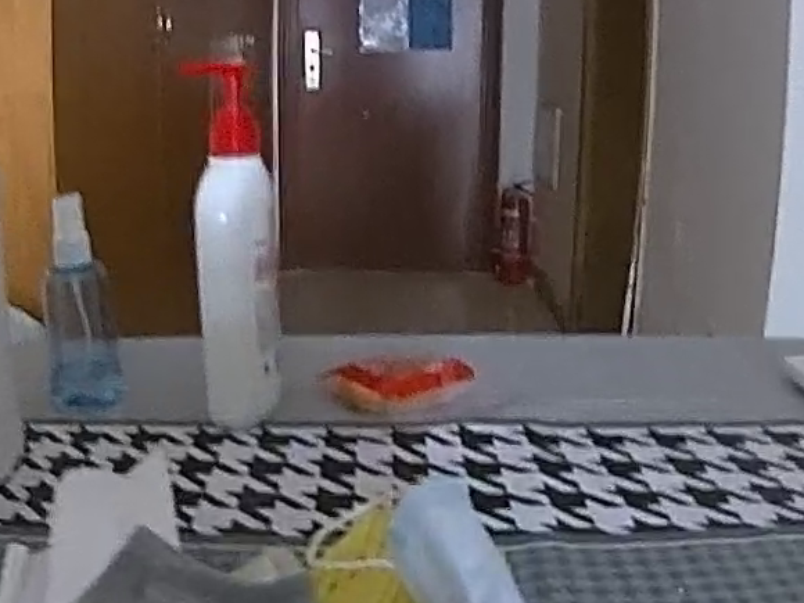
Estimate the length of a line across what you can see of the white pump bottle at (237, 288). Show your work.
Actual size ≈ 20.3 cm
Edges: (226, 57), (245, 427)
Size in the image = √((245 − 226)² + (427 − 57)²) = 370 px
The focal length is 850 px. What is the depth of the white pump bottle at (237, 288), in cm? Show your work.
Depth = focal length × actual size ÷ size in the image = 850 × 20.3 ÷ 370 = 46.6 cm
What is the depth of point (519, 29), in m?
3.676
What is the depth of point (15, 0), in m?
1.291
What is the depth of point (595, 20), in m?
2.634
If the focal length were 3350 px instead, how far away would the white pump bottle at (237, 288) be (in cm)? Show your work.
Depth = focal length × actual size ÷ size in the image = 3350 × 20.3 ÷ 370 = 183.8 cm
